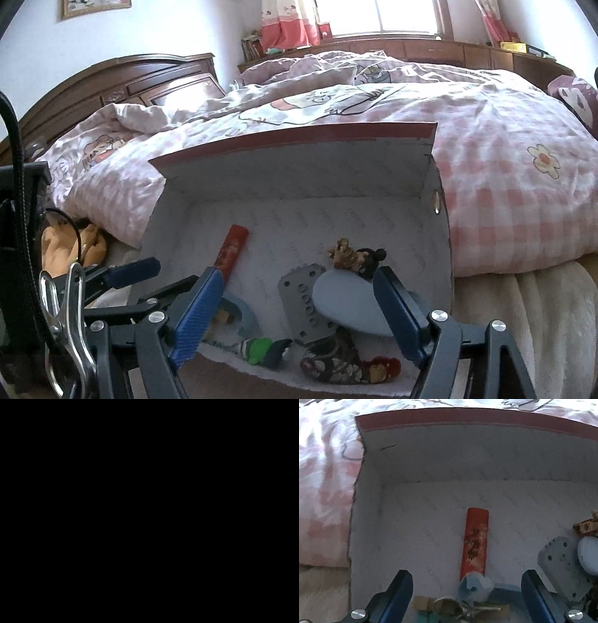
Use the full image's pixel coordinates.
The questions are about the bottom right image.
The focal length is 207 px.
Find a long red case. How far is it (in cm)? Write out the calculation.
Location: (475, 544)
Edges: (463, 543), (486, 546)
Size in pixels = √((486 − 463)² + (546 − 543)²) = 23 px
Real size ≈ 2.0 cm
Depth = focal length × real size / size in pixels = 207 × 2.0 / 23 = 18.0 cm
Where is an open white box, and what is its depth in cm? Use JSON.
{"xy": [529, 469], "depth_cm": 20.1}
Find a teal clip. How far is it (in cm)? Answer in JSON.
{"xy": [428, 622], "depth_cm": 14.5}
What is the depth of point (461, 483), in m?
0.206
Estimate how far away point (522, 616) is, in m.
0.160
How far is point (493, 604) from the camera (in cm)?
15.0
